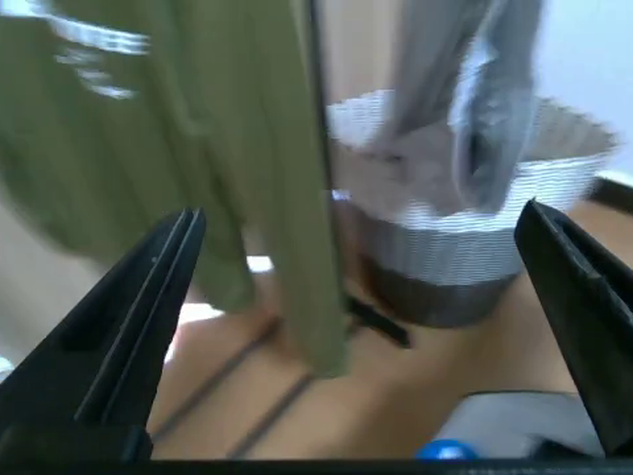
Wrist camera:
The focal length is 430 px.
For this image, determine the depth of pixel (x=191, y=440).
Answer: approx. 85.5 cm
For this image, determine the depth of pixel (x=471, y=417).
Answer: approx. 56.8 cm
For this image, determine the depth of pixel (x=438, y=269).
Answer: approx. 80.9 cm
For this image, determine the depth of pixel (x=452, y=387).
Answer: approx. 90.9 cm
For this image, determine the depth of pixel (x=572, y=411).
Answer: approx. 54.4 cm
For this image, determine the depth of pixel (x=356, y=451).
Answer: approx. 82.7 cm
